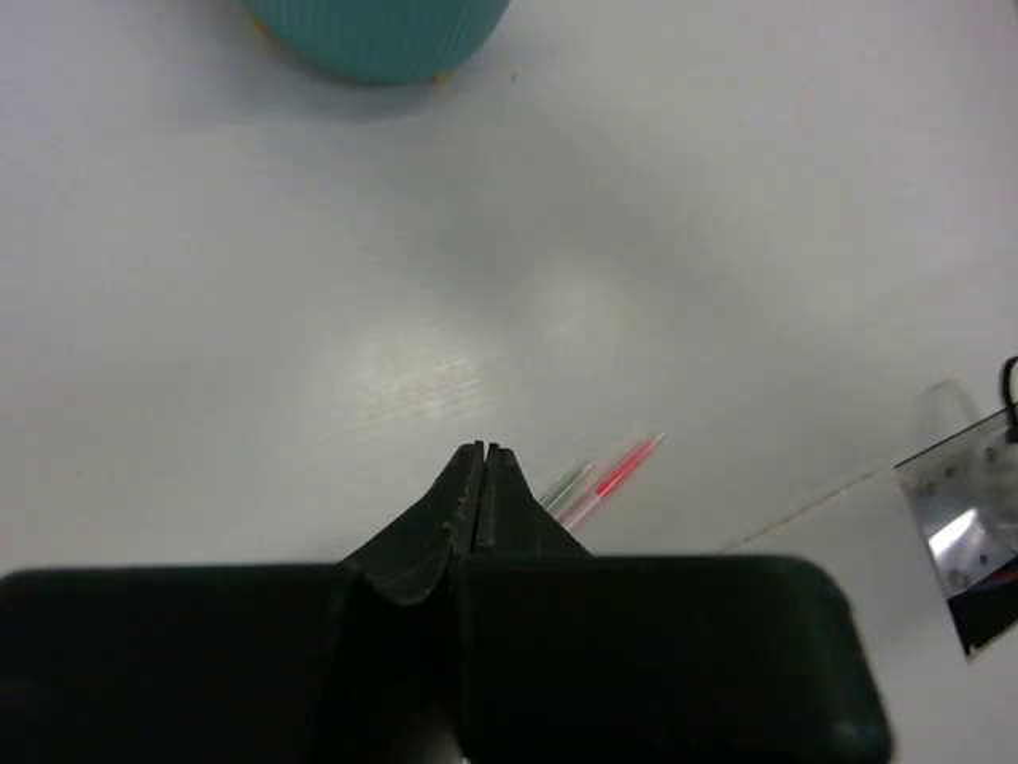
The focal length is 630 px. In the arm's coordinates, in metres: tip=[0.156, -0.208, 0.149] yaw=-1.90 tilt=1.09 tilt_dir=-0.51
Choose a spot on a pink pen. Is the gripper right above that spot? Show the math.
Pink pen: at (581, 510)
Going straight down, the gripper lands at: (393, 479)
Offset right in the image: about 0.094 m
Offset up in the image: about -0.015 m
Image right, in the arm's axes = (cos(yaw), sin(yaw)) = (cos(-1.90), sin(-1.90)) = (-0.323, -0.946)
Image up, in the arm's axes = (-sin(yaw), cos(yaw)) = (0.946, -0.323)
Move = offset right * image right + offset up * image up = 0.094 * (-0.323, -0.946) + (-0.015) * (0.946, -0.323) = (-0.045, -0.084) m
New position = tip + move = (0.156, -0.208) + (-0.045, -0.084) = (0.111, -0.292) m
Distance to move = sqrt((-0.045)^2 + (-0.084)^2) = 0.095 m
Lined up (within 0.02 m)? 0.095 >= 0.02, so no
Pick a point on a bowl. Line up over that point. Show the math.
Bowl: at (369, 40)
Going straight down, the gripper lands at: (393, 479)
Offset right in the image: about -0.023 m
Offset up in the image: about 0.192 m
Image right, in the arm's axes = (cos(yaw), sin(yaw)) = (cos(-1.90), sin(-1.90)) = (-0.323, -0.946)
Image up, in the arm's axes = (-sin(yaw), cos(yaw)) = (0.946, -0.323)
Move = offset right * image right + offset up * image up = -0.023 * (-0.323, -0.946) + 0.192 * (0.946, -0.323) = (0.189, -0.040) m
New position = tip + move = (0.156, -0.208) + (0.189, -0.040) = (0.345, -0.248) m
Distance to move = sqrt(0.189^2 + (-0.040)^2) = 0.193 m
Lined up to begin with (within 0.02 m)? 0.193 >= 0.02, so no
